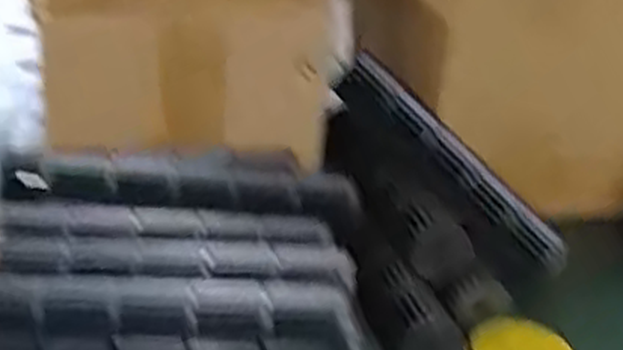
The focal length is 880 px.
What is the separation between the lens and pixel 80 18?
63.0 centimetres

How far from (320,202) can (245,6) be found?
0.547 ft

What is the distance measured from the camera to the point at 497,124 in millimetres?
747

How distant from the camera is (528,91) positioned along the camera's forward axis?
2.414ft

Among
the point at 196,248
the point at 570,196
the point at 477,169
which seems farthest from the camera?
the point at 570,196

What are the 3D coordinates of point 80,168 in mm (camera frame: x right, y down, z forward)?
(-166, -5, 626)

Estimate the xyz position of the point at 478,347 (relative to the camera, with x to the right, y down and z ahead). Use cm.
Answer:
(11.2, 11.6, 60.0)

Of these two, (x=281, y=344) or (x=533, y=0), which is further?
(x=533, y=0)

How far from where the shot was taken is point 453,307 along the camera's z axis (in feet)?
2.057

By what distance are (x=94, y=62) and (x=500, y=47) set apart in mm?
316

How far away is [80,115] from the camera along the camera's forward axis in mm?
723

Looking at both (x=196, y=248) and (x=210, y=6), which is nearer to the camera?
(x=196, y=248)

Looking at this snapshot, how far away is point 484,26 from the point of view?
0.684 m

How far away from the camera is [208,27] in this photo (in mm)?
700

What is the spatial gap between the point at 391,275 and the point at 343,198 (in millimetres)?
69

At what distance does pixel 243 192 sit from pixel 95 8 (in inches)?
6.74

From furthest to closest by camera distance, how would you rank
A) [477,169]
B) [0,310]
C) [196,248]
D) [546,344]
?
[477,169]
[546,344]
[196,248]
[0,310]

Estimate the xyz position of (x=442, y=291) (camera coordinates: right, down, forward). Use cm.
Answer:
(9.2, 8.2, 62.8)

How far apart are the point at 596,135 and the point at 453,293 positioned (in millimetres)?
241

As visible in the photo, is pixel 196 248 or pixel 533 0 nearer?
pixel 196 248

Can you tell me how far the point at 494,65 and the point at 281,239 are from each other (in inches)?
9.32

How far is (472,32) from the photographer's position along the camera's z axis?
0.688 m

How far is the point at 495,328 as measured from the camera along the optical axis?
62.7 cm
